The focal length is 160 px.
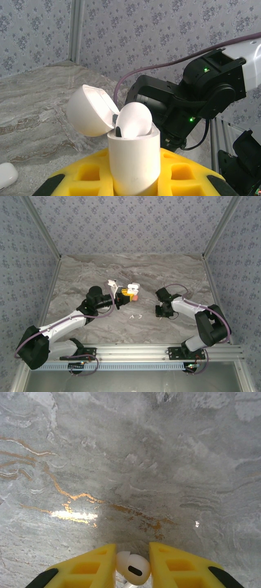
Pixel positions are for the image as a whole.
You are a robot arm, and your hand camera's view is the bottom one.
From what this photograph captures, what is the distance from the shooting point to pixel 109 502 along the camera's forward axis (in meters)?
0.087

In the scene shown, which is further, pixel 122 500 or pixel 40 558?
pixel 40 558

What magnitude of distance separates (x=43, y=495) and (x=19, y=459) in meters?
0.023

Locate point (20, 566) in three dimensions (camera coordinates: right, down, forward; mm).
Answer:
(-78, 54, 111)

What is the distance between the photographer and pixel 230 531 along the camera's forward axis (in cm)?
8.4

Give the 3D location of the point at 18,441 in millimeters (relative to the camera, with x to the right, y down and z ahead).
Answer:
(-59, -25, 82)

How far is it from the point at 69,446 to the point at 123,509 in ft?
0.141

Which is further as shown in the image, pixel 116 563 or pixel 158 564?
pixel 116 563

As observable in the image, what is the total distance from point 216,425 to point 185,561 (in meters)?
0.061

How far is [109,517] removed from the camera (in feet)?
0.295

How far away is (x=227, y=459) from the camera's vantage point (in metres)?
0.073

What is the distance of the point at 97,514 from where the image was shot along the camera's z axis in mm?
90

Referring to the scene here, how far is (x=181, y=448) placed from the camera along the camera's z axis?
0.074m

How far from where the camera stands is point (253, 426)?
67mm

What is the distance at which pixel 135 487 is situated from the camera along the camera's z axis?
0.270 feet

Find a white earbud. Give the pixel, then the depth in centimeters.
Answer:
(134, 570), 8.6 centimeters

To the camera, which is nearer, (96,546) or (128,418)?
(128,418)

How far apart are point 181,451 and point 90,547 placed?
0.076 meters
